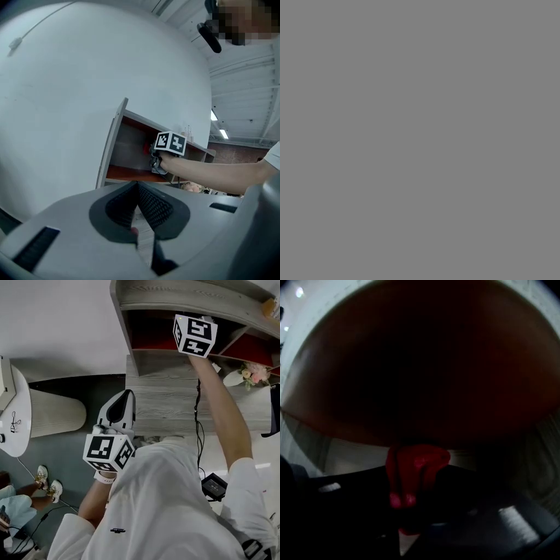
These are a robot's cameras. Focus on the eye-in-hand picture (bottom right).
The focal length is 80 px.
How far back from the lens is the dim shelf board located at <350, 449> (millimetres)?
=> The depth is 120 millimetres.
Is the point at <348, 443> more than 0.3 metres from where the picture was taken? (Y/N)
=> N
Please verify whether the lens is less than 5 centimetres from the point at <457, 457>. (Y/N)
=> N
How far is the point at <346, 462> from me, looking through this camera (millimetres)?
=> 109 millimetres or so.
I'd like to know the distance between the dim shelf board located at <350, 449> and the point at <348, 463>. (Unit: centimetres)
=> It comes to 2.5 centimetres.
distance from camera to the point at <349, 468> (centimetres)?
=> Somewhere near 10.4 centimetres.
